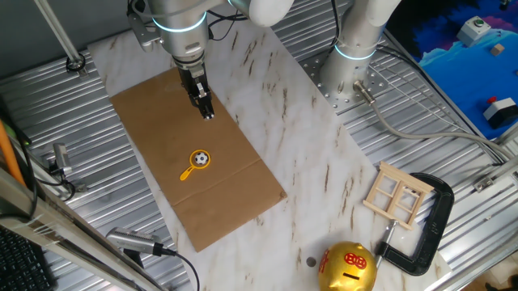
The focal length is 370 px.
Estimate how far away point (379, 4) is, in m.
0.884
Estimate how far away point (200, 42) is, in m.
0.728
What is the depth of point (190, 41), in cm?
70.9
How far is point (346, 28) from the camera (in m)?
1.012
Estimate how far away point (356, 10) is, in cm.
94.9
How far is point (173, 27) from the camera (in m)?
0.669
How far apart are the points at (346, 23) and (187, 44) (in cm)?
49.0
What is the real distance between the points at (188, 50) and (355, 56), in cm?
54.0
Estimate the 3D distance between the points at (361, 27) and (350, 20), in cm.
3.7
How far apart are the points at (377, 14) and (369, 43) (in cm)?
11.3
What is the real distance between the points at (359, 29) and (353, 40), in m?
0.042
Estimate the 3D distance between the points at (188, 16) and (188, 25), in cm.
1.9
